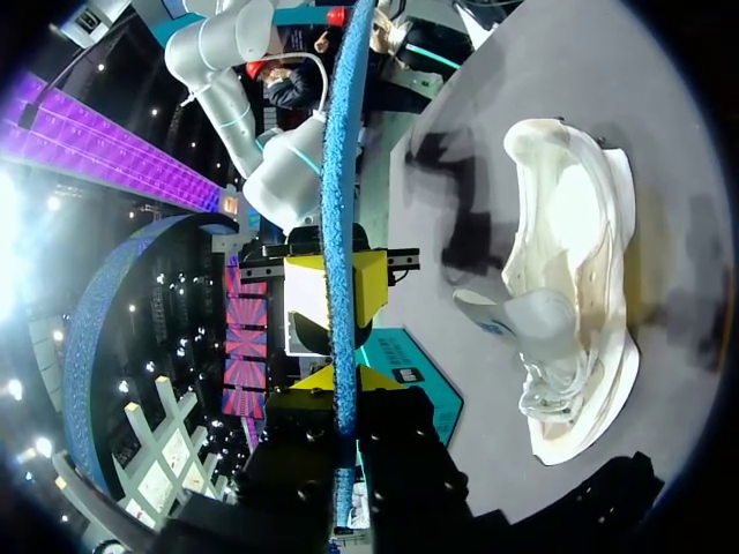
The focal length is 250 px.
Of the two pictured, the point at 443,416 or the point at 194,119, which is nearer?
the point at 443,416

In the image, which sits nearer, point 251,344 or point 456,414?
point 456,414

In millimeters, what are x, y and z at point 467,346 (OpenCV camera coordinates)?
(181, 119, 374)

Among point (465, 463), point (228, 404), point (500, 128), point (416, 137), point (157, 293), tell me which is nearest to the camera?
point (500, 128)

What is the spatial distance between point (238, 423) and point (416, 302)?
7359 mm

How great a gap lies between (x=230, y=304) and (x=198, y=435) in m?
3.79

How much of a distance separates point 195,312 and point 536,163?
22.793ft

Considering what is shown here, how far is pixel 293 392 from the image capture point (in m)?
0.08

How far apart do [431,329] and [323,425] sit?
488 mm

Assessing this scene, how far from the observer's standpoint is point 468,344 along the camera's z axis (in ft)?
1.21

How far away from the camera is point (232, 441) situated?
525.9cm

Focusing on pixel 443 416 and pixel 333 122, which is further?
pixel 443 416

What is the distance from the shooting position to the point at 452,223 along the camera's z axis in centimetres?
43.8

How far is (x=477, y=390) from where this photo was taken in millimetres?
325

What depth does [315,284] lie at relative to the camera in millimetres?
86

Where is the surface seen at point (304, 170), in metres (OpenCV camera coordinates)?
(-0.076, -0.144, 0.305)

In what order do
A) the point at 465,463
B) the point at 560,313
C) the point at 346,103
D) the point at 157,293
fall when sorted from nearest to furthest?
the point at 346,103 < the point at 560,313 < the point at 465,463 < the point at 157,293

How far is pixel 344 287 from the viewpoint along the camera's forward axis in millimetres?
62

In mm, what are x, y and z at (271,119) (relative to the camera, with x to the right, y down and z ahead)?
(-2253, -4017, 5035)

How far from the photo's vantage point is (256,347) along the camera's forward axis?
243.72 inches

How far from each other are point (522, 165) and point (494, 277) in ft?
0.67

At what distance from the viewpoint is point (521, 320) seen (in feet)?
0.29

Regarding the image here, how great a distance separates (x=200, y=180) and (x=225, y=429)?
6.88 metres
